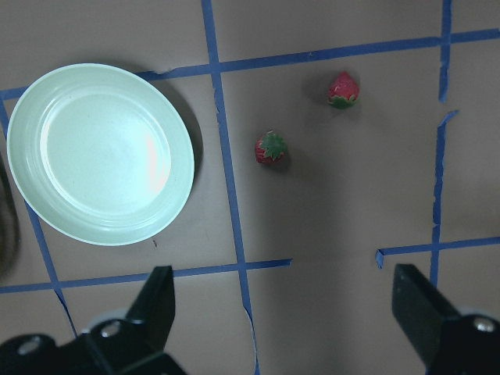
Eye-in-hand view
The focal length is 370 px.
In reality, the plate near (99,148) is 19.4 cm wide.
